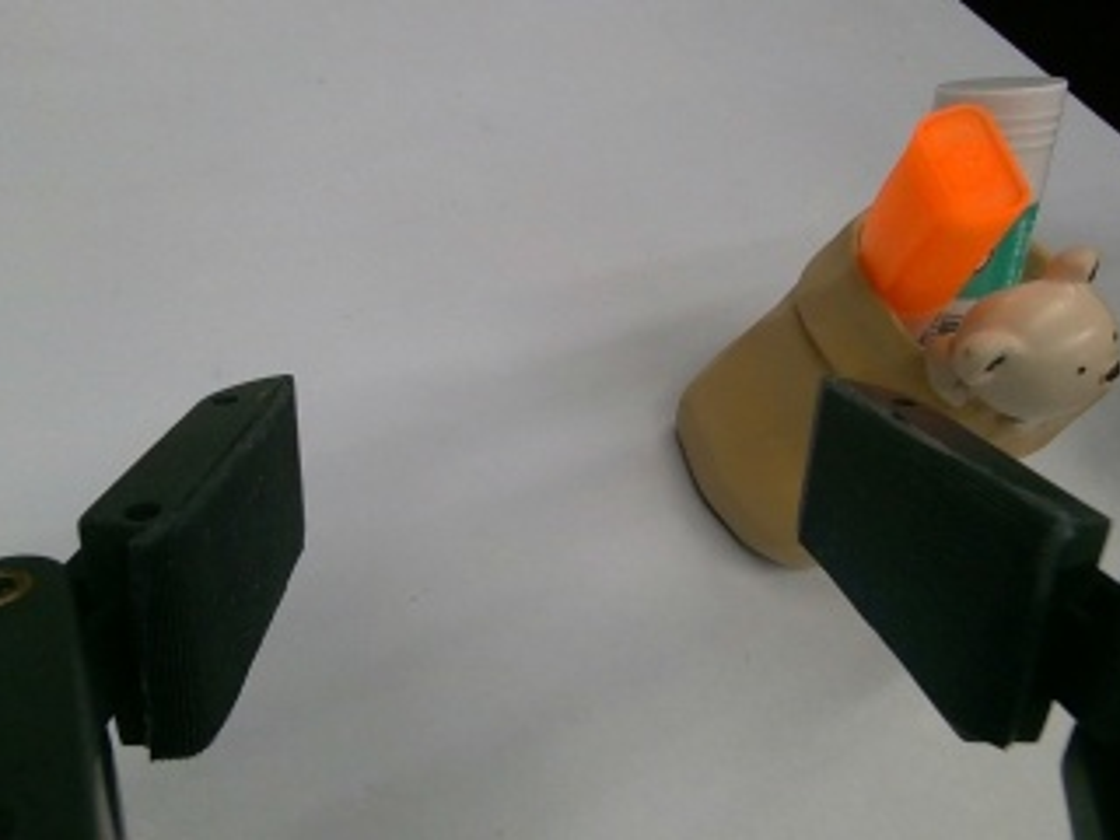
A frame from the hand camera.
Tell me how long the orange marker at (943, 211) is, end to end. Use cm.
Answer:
3.8
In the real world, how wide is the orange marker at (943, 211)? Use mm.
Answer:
24
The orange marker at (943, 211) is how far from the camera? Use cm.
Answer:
13.6
